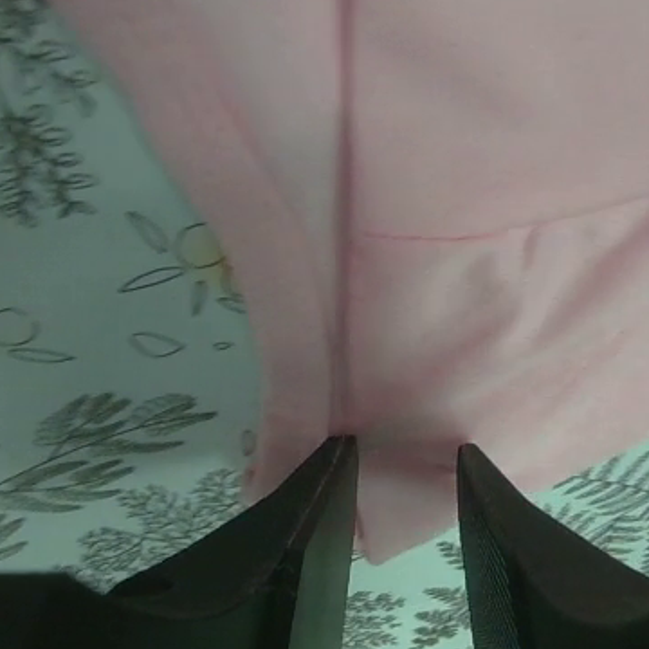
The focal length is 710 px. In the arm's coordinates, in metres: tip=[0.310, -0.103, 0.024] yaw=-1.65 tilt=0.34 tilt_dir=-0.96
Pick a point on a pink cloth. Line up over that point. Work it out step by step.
Pink cloth: pixel (556, 191)
Where the gripper would land: (396, 440)
Offset right in the picture ~ 0.030 m
Offset up in the picture ~ 0.054 m
Picture right, in the arm's axes = (cos(yaw), sin(yaw)) = (cos(-1.65), sin(-1.65)) = (-0.079, -0.997)
Picture up, in the arm's axes = (-sin(yaw), cos(yaw)) = (0.997, -0.079)
Move = offset right * picture right + offset up * picture up = 0.030 * (-0.079, -0.997) + 0.054 * (0.997, -0.079) = (0.051, -0.034) m
Target = tip + move = (0.310, -0.103) + (0.051, -0.034) = (0.361, -0.137) m
Distance to move = sqrt(0.051**2 + (-0.034)**2) = 0.061 m
Lined up to begin with (within 0.02 m)? 0.061 >= 0.02, so no
